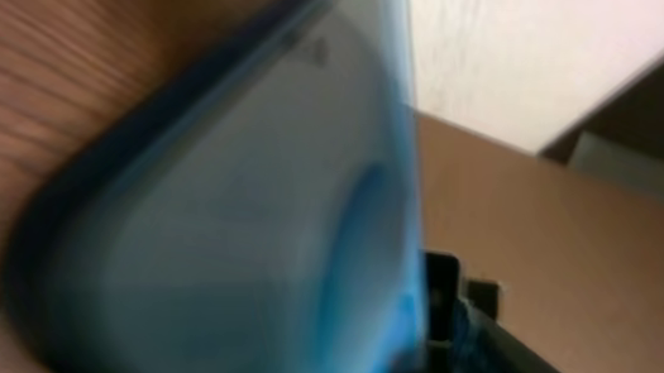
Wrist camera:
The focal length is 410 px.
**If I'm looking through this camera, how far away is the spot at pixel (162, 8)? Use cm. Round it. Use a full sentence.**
From the look of it, the spot at pixel (162, 8) is 27cm from the camera.

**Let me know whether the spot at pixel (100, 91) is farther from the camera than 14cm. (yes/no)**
yes

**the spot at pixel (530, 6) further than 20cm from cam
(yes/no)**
yes

